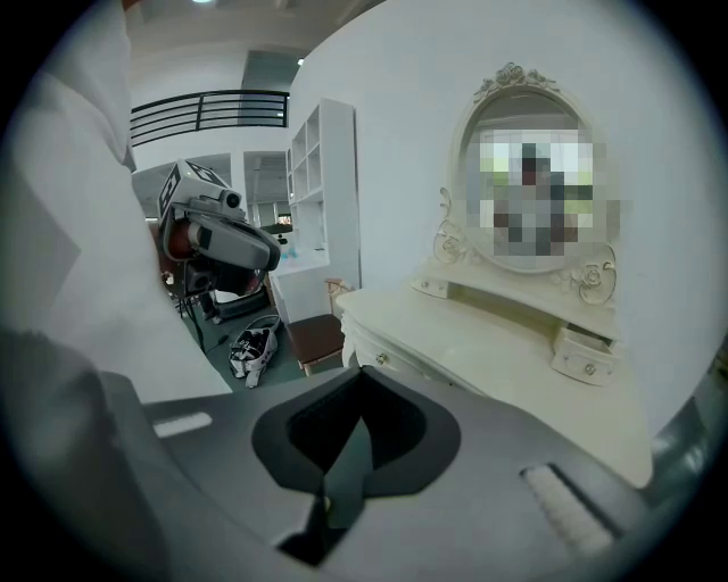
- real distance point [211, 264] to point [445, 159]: 32.3 inches
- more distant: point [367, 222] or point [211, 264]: point [367, 222]
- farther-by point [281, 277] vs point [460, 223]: 15.9 inches
